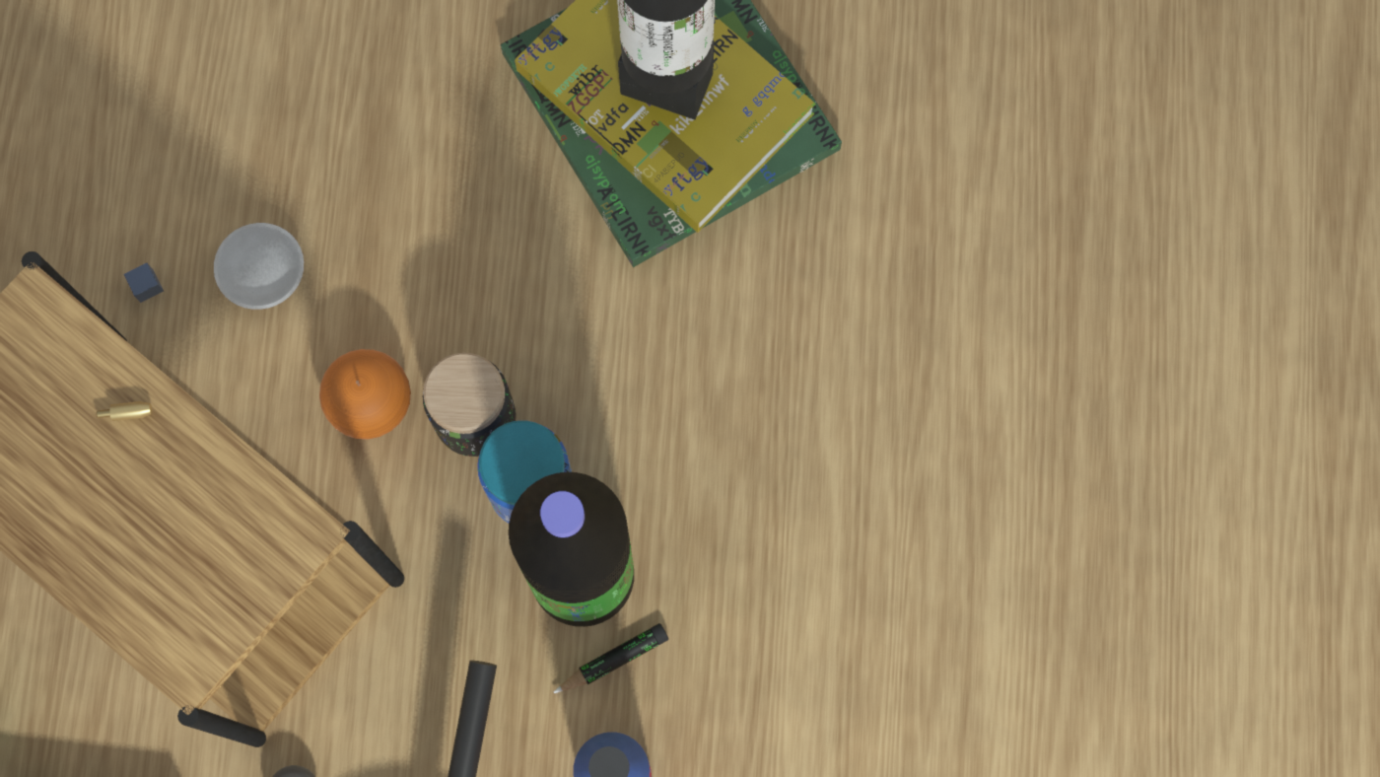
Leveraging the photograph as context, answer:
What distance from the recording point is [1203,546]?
5.851ft

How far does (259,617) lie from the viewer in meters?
1.515

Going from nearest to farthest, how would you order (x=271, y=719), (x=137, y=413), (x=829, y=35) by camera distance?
(x=137, y=413), (x=271, y=719), (x=829, y=35)

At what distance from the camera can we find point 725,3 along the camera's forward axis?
1869mm

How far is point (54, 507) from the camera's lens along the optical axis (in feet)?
5.027

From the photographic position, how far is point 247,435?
5.912 ft

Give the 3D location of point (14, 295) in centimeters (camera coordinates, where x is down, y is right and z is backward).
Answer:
(-6.9, -50.3, -156.8)

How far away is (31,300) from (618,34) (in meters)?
0.561

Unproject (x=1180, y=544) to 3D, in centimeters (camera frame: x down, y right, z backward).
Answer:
(13.2, 41.5, -178.4)

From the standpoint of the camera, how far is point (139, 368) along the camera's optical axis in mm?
1556

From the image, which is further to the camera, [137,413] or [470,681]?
[470,681]

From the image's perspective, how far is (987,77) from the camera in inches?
73.95

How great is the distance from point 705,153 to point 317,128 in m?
0.348

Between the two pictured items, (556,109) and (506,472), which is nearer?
(506,472)

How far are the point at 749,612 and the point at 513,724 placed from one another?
0.218 m

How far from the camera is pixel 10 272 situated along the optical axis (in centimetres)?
183.4

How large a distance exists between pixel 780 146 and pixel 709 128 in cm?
6.7
